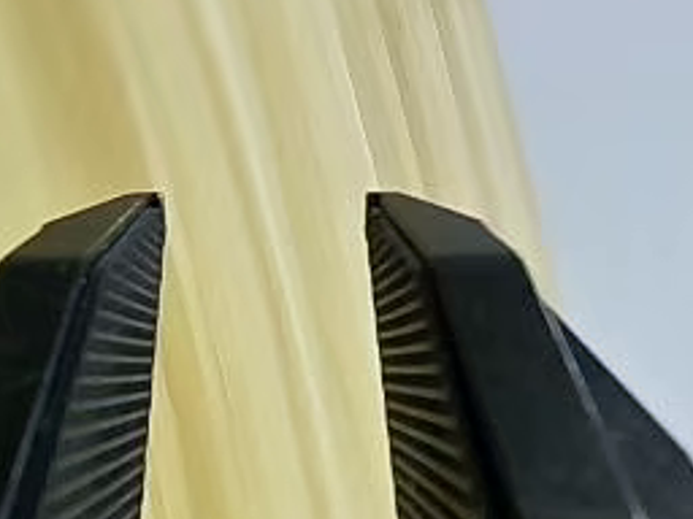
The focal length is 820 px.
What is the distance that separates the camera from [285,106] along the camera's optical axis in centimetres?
40.2

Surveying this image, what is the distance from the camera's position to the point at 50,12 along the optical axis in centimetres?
26.6

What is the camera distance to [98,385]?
0.231 ft

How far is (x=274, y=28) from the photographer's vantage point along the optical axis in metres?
0.414

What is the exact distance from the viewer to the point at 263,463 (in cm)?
31.1

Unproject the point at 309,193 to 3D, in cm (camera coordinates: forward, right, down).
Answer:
(40.2, -1.8, -3.3)

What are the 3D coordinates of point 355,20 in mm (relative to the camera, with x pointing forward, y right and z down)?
(526, 6, -157)

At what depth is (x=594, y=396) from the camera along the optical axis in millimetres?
64

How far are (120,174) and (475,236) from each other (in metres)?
0.221

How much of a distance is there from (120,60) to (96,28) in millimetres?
15

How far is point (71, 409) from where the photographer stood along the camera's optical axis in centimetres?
6.3

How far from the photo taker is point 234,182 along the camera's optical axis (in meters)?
0.343

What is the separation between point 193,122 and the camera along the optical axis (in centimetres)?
32.6

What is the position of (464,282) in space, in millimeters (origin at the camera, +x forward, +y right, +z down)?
(70, 10, 2)
